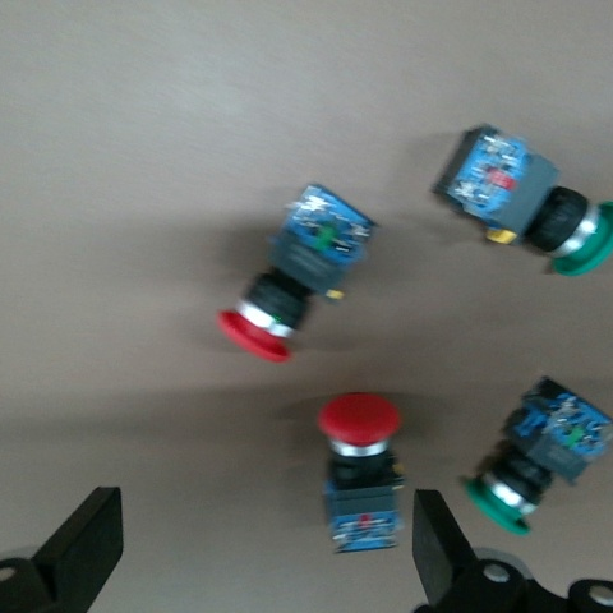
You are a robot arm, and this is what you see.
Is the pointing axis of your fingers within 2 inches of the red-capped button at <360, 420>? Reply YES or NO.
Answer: YES
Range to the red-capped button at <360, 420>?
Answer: Around 9.6 inches
